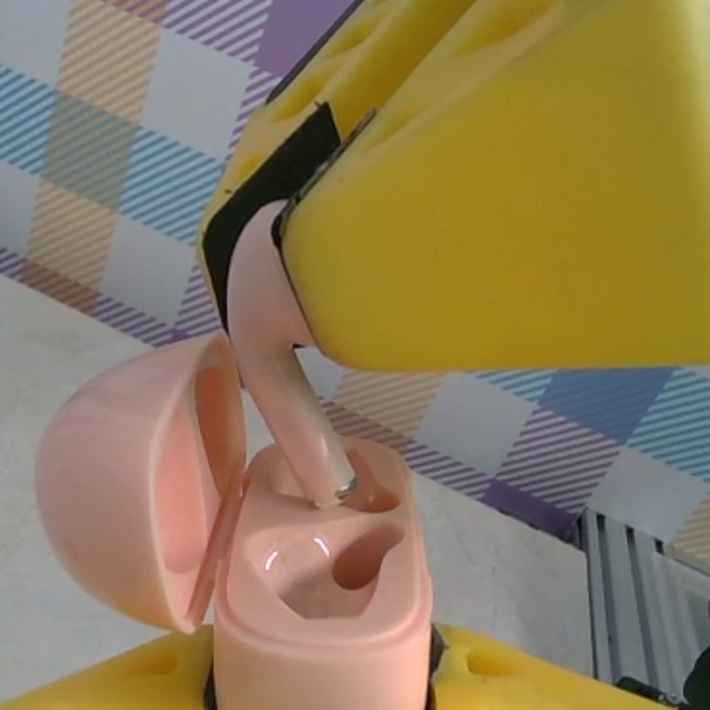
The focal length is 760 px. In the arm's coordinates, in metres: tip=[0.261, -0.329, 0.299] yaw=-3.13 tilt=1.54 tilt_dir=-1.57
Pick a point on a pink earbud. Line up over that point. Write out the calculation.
Pink earbud: at (291, 380)
Where the gripper would land: (322, 671)
Offset right in the image ≈ -0.015 m
Offset up in the image ≈ 0.006 m
Image right, in the arm's axes = (cos(yaw), sin(yaw)) = (cos(-3.13), sin(-3.13)) = (-1.000, -0.012)
Image up, in the arm's axes = (-sin(yaw), cos(yaw)) = (0.012, -1.000)
Move = offset right × image right + offset up × image up = -0.015 × (-1.000, -0.012) + 0.006 × (0.012, -1.000) = (0.015, -0.006) m
Target = tip + move = (0.261, -0.329) + (0.015, -0.006) = (0.276, -0.335) m
Distance to move = √(0.015² + (-0.006)²) = 0.016 m
Lined up before the move (within 0.02 m)? 0.016 < 0.02, so yes
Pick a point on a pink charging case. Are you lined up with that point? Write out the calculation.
Pink charging case: at (312, 691)
Where the gripper would land: (322, 671)
Offset right in the image ≈ -0.008 m
Offset up in the image ≈ -0.022 m
Image right, in the arm's axes = (cos(yaw), sin(yaw)) = (cos(-3.13), sin(-3.13)) = (-1.000, -0.012)
Image up, in the arm's axes = (-sin(yaw), cos(yaw)) = (0.012, -1.000)
Move = offset right × image right + offset up × image up = -0.008 × (-1.000, -0.012) + (-0.022) × (0.012, -1.000) = (0.008, 0.022) m
Target = tip + move = (0.261, -0.329) + (0.008, 0.022) = (0.269, -0.307) m
Distance to move = √(0.008² + 0.022²) = 0.023 m
Lined up (within 0.02 m)? 0.023 ≥ 0.02, so no
